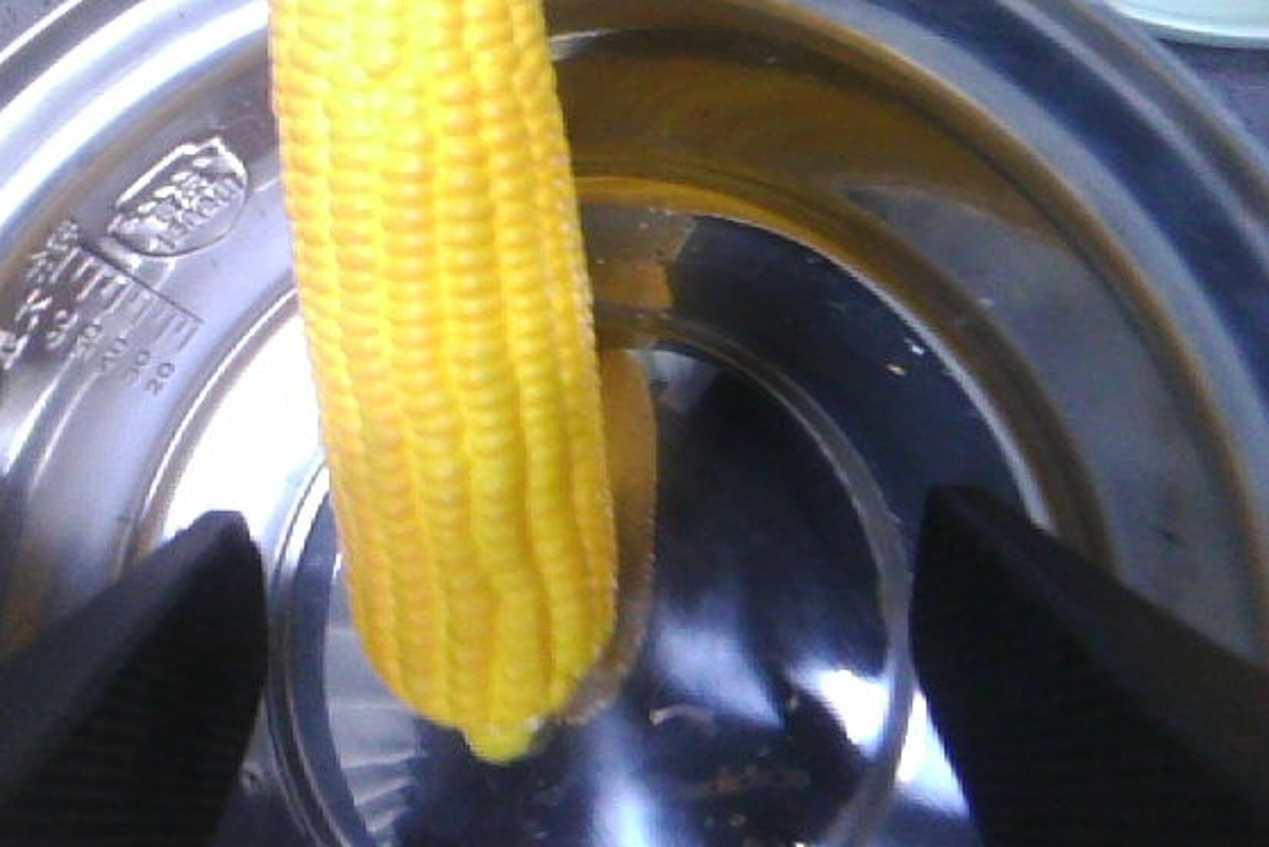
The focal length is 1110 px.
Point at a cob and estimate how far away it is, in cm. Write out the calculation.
Location: (423, 144)
Opposite edges: (300, 289), (579, 248)
Size in pixels = √((579 - 300)² + (289 - 248)²) = 282 px
Physical size ≈ 4.3 cm
Depth = focal length × physical size / size in pixels = 1110 × 4.3 / 282 = 16.9 cm
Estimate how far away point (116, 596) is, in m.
0.099
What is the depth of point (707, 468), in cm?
22.9
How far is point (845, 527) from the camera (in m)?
0.224
